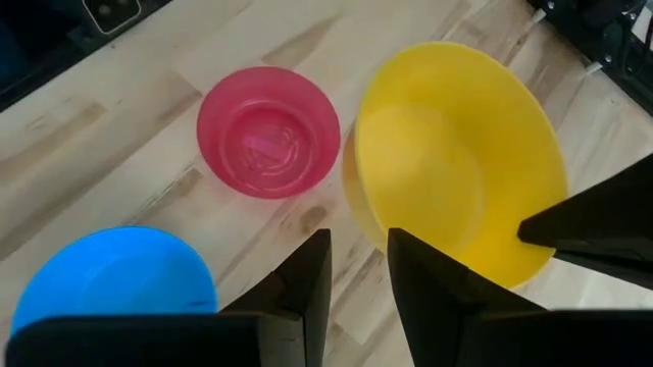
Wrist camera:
- Which horizontal and vertical shift centers the end effector on the blue bowl at pixel 128,271, in centimeters?
- It needs 17.4 cm left and 9.9 cm down.
- What left-right shift would put the TCP in line with the yellow bowl at pixel 454,171, in centimeters?
- 5.9 cm right, more or less.
- how far is the blue bowl at pixel 128,271 in front of gripper along the direction its pointing
Report lengths in centimeters.
- 12.4 cm from the fingertips.
